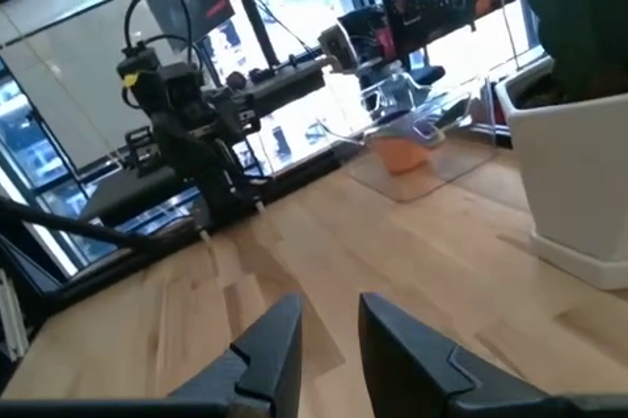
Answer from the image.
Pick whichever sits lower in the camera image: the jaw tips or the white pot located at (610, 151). the jaw tips
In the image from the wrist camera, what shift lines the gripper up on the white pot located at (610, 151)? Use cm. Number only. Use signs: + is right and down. (16.7, -1.8)
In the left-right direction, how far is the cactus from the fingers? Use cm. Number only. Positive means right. 17.5
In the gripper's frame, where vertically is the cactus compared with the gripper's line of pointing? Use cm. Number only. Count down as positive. -7.5
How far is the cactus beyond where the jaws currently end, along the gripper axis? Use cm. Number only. 17.3
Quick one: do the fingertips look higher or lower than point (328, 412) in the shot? higher
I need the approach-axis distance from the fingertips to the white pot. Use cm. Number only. 14.2
